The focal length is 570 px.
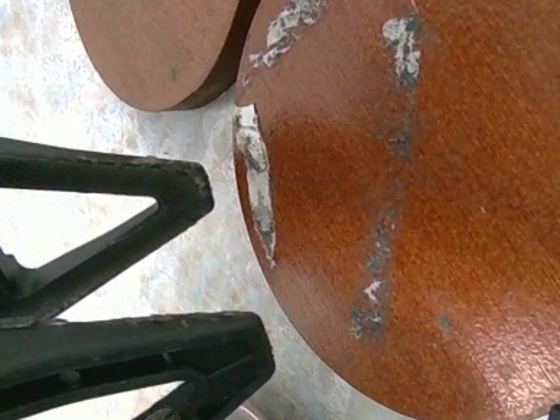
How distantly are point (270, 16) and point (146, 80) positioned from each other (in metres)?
0.07

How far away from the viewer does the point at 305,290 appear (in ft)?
0.47

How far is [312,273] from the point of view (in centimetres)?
13.9

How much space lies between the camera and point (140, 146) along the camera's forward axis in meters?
0.22

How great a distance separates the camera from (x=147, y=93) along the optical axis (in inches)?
7.38

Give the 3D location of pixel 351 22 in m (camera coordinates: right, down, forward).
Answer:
(0.015, -0.039, 0.117)

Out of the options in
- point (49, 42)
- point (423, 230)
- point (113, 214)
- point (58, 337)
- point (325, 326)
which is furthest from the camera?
point (49, 42)

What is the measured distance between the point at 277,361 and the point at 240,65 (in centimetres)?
8.9

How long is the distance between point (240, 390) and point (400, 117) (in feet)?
0.20

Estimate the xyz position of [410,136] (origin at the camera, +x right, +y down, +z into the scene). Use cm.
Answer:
(2.6, -1.5, 11.0)

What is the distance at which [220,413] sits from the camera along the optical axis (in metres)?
0.10

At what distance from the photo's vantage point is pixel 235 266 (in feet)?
0.60

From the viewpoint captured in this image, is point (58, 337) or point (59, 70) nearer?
point (58, 337)

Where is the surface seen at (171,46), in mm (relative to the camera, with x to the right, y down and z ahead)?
(-31, -48, 172)

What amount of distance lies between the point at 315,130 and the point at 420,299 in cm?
4.5

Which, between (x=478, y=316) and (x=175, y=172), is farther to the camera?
(x=175, y=172)

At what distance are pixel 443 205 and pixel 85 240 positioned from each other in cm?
20.8

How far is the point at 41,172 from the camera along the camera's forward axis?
0.489 ft

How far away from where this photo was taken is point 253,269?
6.99 inches

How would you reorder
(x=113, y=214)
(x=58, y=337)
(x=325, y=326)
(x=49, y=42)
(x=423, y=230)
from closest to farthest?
(x=58, y=337) < (x=423, y=230) < (x=325, y=326) < (x=113, y=214) < (x=49, y=42)

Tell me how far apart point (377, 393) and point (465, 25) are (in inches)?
3.23

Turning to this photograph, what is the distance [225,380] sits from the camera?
10.1 cm

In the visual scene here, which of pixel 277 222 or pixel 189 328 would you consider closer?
pixel 189 328
